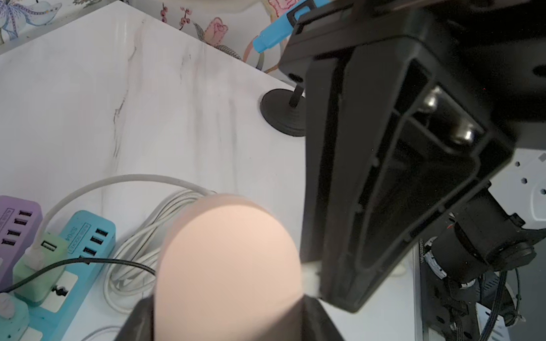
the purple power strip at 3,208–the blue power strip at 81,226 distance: 0.079 meters
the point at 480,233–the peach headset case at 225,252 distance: 0.438 meters
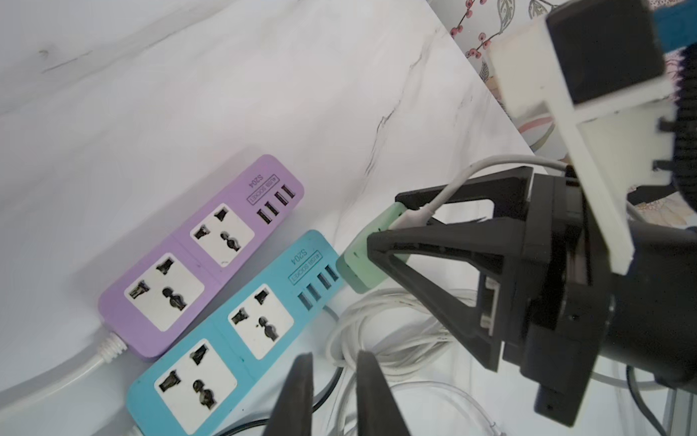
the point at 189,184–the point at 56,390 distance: 0.143 meters
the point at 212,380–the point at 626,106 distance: 0.227 meters
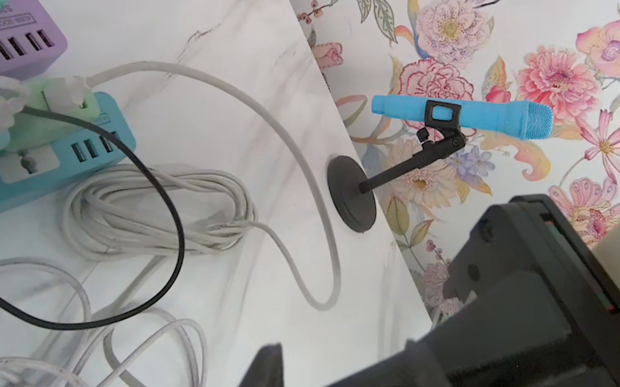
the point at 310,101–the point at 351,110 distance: 0.158 meters
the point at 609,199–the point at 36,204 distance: 0.729 meters
